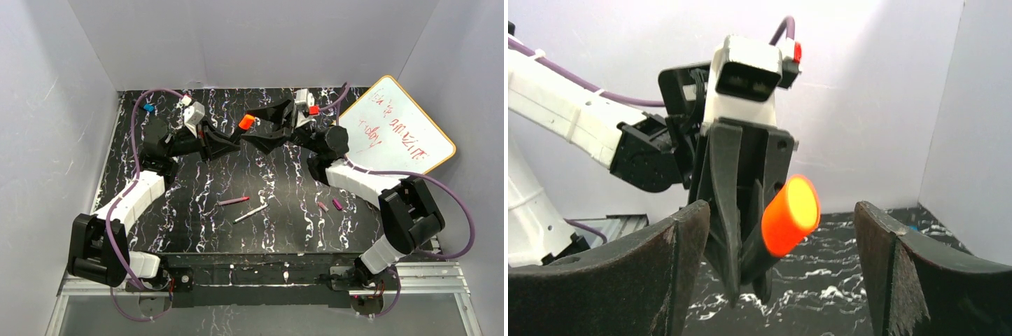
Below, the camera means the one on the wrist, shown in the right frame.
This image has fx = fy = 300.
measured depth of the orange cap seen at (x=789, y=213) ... 13 cm.
